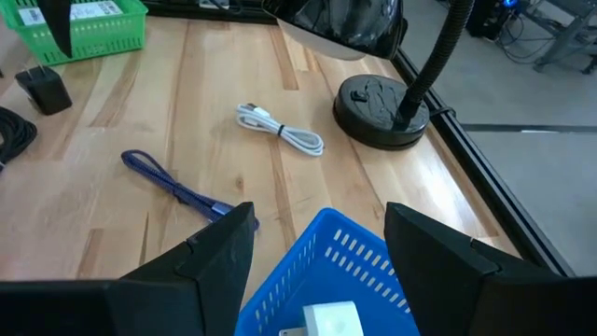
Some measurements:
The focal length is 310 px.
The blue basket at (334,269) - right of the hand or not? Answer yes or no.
yes

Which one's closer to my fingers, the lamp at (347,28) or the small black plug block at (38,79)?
the lamp

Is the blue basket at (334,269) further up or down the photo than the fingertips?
down

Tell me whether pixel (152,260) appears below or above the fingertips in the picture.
below

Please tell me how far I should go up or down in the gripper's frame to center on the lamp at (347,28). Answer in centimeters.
7.3 cm up

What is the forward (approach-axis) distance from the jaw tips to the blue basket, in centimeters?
approx. 11.6 cm

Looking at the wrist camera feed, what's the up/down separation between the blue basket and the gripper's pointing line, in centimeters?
11.9 cm down

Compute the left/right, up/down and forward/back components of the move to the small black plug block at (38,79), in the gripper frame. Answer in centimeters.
27.9 cm left / 2.9 cm up / 22.7 cm forward

